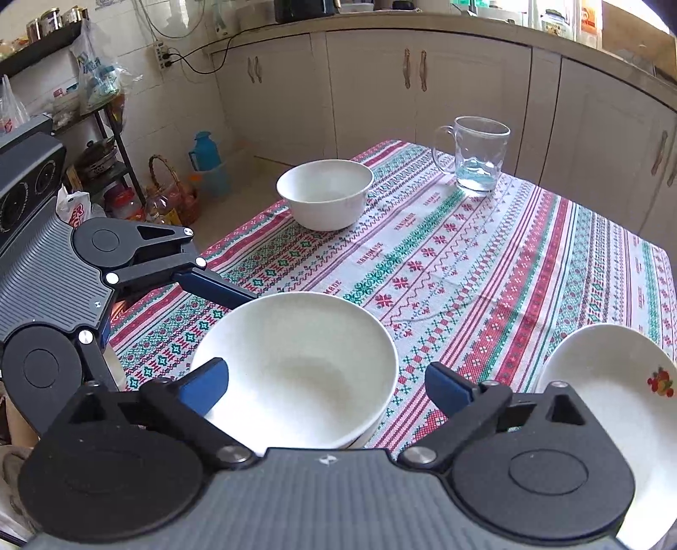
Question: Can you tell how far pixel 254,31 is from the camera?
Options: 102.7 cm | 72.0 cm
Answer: 102.7 cm

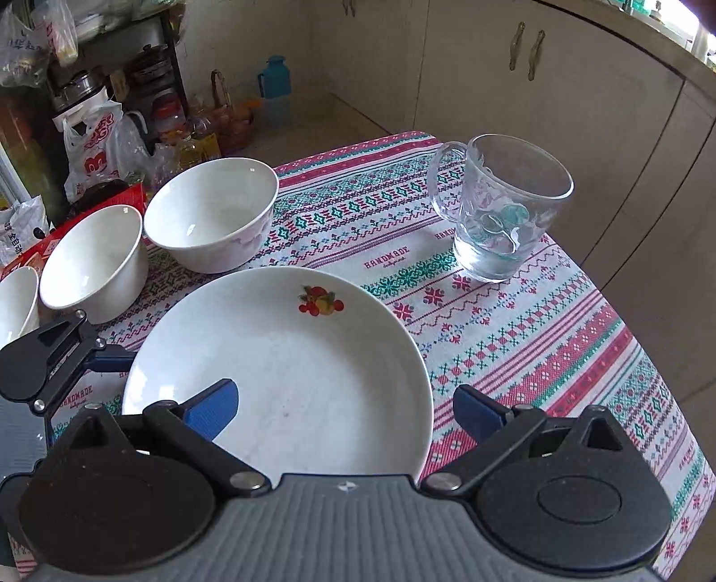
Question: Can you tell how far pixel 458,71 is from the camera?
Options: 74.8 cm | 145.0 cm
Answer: 74.8 cm

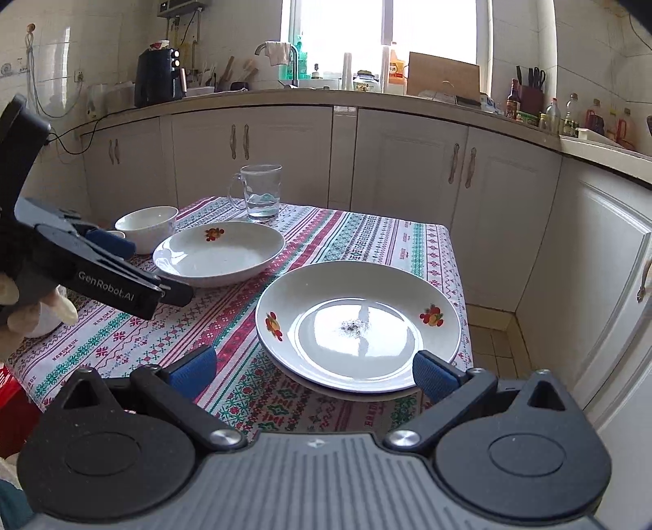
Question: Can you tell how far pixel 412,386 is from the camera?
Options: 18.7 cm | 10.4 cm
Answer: 18.7 cm

